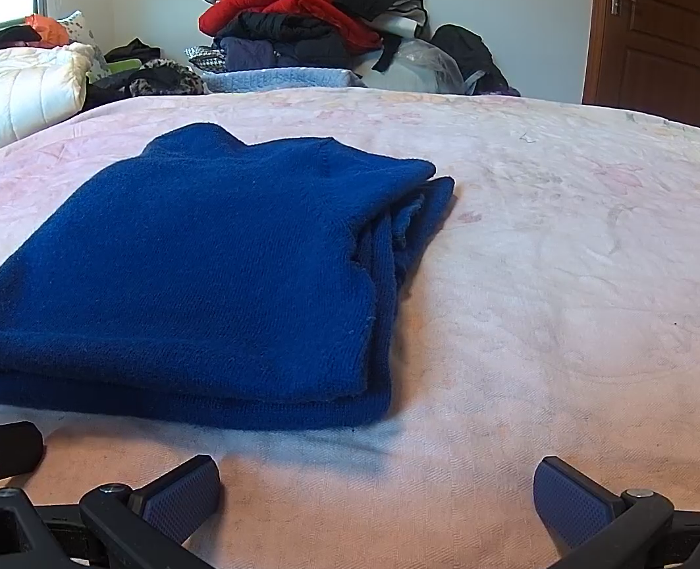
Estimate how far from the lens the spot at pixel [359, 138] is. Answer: 456 mm.
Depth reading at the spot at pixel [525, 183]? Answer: 352 mm.
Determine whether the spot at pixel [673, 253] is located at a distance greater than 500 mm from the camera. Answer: No.
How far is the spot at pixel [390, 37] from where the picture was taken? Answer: 1783 mm.
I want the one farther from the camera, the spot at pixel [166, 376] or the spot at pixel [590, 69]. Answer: The spot at pixel [590, 69].
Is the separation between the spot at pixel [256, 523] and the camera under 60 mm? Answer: No.
